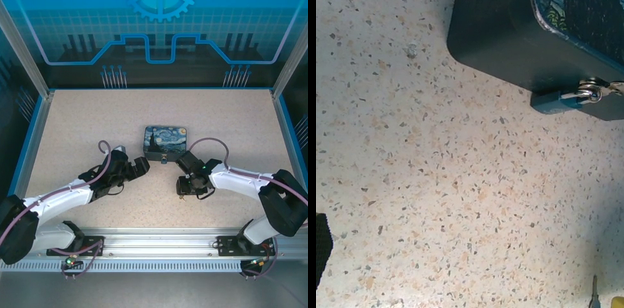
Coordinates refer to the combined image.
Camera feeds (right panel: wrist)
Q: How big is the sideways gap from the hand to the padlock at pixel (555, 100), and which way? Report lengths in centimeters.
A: Approximately 4.5 cm to the right.
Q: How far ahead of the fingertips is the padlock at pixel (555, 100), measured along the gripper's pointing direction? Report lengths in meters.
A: Looks like 0.122 m.
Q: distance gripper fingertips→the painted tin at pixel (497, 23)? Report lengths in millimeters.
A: My estimate: 95 mm.
